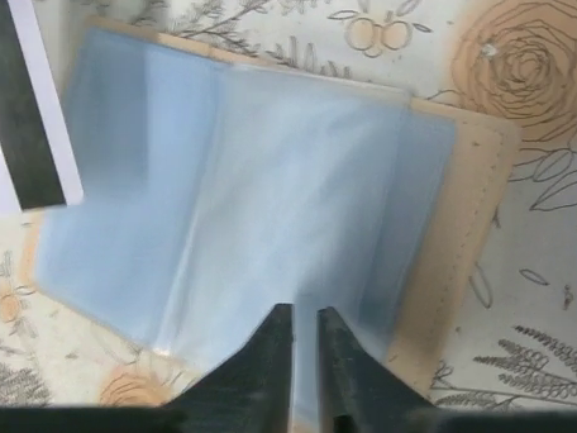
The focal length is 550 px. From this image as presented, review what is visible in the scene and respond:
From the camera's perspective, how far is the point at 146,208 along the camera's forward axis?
18.4cm

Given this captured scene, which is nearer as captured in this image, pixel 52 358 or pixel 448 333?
pixel 448 333

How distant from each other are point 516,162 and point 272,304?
79 mm

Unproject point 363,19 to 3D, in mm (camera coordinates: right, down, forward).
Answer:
(22, -57, 162)

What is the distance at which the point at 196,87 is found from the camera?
0.581 ft

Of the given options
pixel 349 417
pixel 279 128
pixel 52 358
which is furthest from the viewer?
pixel 52 358

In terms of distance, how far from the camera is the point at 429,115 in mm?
151

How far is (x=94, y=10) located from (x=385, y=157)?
12.8 cm

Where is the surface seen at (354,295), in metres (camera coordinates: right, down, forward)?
(0.019, 0.023, 0.155)

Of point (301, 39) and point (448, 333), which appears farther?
point (301, 39)

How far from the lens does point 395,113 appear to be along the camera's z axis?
0.153 metres

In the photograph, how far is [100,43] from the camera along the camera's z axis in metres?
0.195

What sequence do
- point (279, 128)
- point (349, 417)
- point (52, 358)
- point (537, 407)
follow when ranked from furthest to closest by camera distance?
point (52, 358), point (279, 128), point (537, 407), point (349, 417)

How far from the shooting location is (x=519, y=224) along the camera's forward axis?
14.1 cm

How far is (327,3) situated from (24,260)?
6.05 inches

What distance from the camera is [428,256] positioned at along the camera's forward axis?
15.0cm

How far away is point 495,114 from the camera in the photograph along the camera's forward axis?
14.5 centimetres

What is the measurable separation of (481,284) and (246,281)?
6.9 centimetres

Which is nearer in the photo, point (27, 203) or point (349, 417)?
point (349, 417)

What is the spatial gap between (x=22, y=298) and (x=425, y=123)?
173mm

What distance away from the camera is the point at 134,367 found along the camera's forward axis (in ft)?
0.644

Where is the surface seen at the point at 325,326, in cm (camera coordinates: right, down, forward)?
(0.9, 2.5, 12.3)

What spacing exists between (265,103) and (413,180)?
50mm
